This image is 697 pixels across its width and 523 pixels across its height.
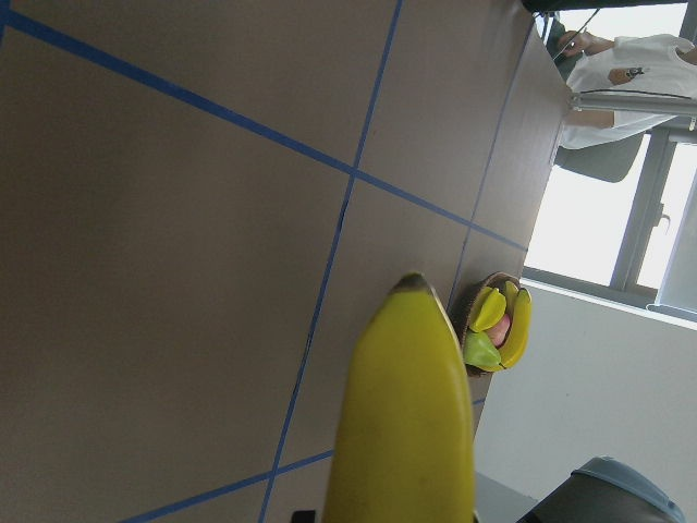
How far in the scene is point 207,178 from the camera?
45.8 centimetres

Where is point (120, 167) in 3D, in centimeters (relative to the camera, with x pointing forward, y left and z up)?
(39.2, 17.7, 7.5)

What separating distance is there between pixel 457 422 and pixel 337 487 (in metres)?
0.036

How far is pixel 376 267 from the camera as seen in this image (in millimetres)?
728

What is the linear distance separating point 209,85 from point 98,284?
191mm

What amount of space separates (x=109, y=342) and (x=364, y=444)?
1.174 feet

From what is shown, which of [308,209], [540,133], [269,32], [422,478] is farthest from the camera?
[540,133]

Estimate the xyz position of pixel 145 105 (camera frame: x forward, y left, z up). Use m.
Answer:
(0.396, 0.159, 0.124)

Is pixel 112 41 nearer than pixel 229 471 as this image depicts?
Yes

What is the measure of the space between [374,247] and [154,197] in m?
0.351

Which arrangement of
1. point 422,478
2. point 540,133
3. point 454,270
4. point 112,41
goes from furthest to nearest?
point 540,133 → point 454,270 → point 112,41 → point 422,478

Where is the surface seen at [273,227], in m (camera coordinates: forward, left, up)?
(0.542, 0.080, 0.039)

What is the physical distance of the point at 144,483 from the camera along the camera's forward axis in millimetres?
486

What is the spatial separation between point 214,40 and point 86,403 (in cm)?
32.3

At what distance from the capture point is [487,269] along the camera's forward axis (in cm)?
108.4

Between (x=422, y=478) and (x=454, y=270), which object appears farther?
(x=454, y=270)

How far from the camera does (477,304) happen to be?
99.0 centimetres

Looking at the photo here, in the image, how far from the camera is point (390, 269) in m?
0.760

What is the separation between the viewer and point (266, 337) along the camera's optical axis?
57.6 centimetres

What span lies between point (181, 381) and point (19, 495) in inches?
6.01

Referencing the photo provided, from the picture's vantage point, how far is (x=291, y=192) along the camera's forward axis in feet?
1.805

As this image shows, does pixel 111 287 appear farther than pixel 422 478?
Yes

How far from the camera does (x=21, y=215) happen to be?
345 millimetres
